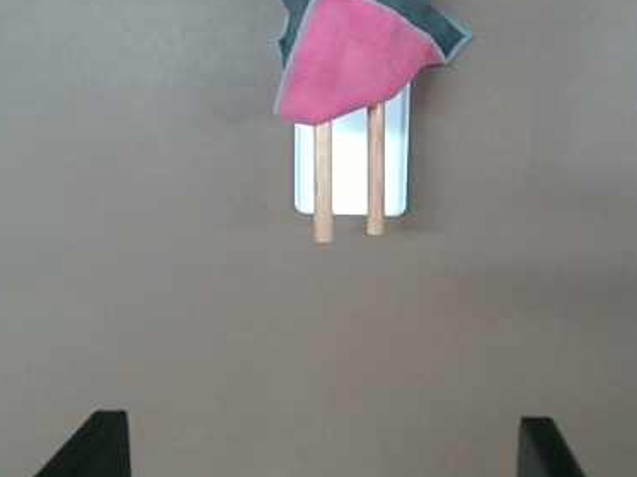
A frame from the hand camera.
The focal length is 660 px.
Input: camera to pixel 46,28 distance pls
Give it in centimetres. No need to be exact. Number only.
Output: 64
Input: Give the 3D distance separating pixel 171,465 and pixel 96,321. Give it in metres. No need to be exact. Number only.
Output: 0.17
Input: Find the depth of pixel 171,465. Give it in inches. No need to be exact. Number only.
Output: 28
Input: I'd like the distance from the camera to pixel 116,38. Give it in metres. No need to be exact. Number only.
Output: 0.63
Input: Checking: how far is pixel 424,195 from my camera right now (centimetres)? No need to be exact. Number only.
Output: 63
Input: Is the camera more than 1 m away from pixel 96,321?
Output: No
